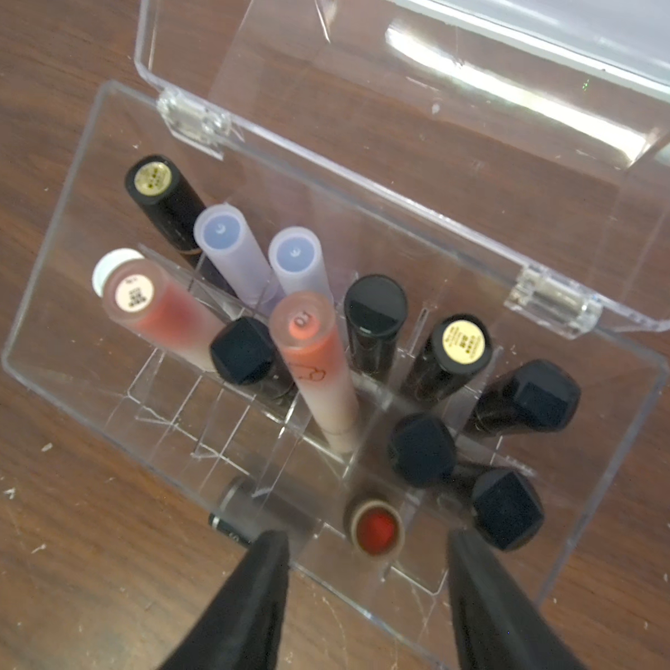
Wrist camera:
Across and up/down, how far is the organizer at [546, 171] from where the TCP is pointing in centimeters? Round it. Don't use digits.
=> right twelve centimetres, up seven centimetres
How far ahead along the tool axis is the organizer from the TCP in centimeters? Round it. Don't use digits.
=> twenty centimetres
